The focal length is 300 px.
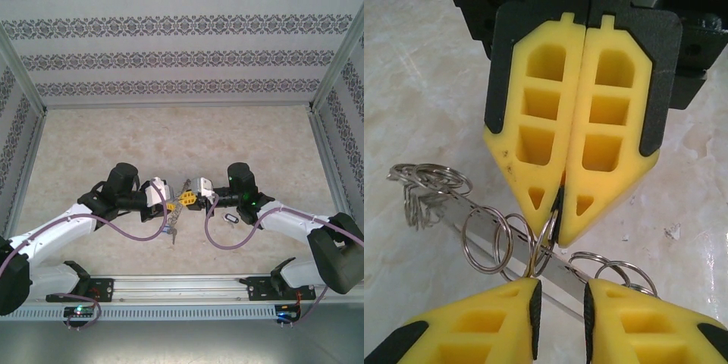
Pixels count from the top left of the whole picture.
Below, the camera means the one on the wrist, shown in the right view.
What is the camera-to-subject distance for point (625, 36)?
8.1 cm

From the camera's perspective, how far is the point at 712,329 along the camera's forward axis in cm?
6.0

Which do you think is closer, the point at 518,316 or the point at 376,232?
the point at 518,316

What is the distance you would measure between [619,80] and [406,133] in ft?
1.161

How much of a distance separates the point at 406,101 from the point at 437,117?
0.067 m

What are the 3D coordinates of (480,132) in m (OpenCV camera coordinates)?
(-0.077, -0.059, 0.362)

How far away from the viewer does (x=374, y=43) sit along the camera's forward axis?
1.711ft

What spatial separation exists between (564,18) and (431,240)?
0.258 m

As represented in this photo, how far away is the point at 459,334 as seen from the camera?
0.061 meters

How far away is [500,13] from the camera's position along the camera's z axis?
8.5 cm

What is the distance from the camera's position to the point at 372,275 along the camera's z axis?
0.919ft

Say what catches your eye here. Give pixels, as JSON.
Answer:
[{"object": "flat metal strip", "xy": [454, 212]}]

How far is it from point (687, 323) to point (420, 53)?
1.751ft

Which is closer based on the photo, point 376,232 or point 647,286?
point 647,286

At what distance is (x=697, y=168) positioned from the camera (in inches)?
11.30

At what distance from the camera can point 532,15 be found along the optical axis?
0.276 feet

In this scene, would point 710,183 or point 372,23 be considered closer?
point 710,183

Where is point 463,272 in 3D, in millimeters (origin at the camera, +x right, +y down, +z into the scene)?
(-73, 81, 267)
